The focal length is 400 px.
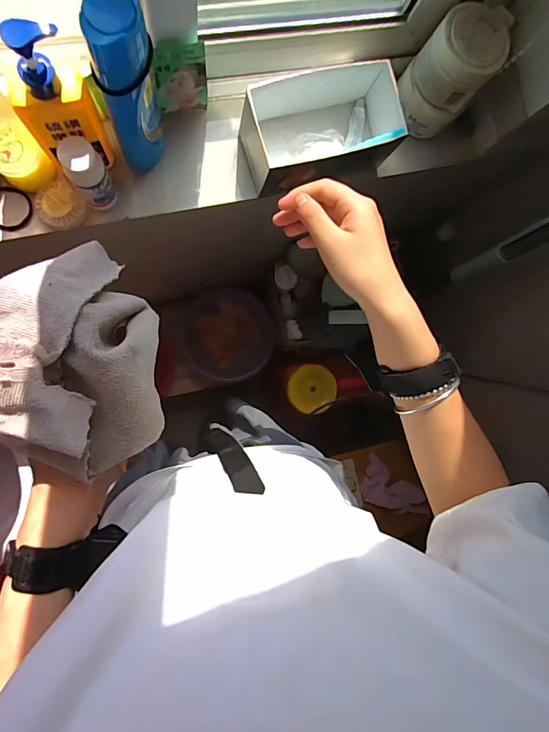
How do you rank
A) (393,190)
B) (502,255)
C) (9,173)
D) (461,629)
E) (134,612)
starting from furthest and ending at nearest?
(393,190), (502,255), (9,173), (134,612), (461,629)

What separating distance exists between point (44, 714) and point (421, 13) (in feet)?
2.39

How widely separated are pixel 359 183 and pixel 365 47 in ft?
1.37

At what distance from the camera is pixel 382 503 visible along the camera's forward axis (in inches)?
43.80

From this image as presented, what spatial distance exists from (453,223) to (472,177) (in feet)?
0.30

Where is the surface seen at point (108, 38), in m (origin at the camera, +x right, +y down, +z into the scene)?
(-0.131, -0.257, 0.310)

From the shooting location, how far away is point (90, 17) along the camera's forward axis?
30.6cm

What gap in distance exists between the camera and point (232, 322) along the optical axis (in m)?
1.13

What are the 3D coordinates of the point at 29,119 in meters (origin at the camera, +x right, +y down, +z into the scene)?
(-0.236, -0.237, 0.377)

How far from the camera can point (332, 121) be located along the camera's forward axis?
0.54 meters

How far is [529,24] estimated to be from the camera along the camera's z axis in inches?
18.48

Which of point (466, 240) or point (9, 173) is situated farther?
point (466, 240)

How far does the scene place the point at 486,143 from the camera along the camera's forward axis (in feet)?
1.88

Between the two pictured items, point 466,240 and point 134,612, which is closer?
point 134,612

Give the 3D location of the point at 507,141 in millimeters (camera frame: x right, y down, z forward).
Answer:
(414, -400, 721)

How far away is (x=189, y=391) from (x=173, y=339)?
0.515ft

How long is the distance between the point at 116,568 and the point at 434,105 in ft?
2.05

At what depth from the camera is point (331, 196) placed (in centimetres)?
32.3

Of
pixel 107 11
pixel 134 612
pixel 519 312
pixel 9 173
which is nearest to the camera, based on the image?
pixel 134 612

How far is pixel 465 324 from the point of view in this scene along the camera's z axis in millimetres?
854

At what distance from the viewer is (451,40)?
1.514 feet

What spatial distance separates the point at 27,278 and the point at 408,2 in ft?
1.76

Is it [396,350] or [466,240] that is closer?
[396,350]
